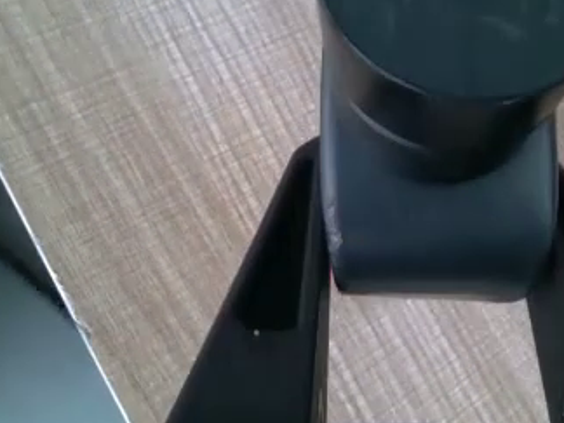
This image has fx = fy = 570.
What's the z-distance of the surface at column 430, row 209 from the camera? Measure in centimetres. Roughly 9.1 cm.
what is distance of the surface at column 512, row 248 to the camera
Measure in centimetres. Roughly 9.1 cm.
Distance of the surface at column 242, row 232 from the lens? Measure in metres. Roughly 0.201 m.
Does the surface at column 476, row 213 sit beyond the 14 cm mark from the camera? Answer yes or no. No.
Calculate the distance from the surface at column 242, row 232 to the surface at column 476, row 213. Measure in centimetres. Roughly 11.9 cm.
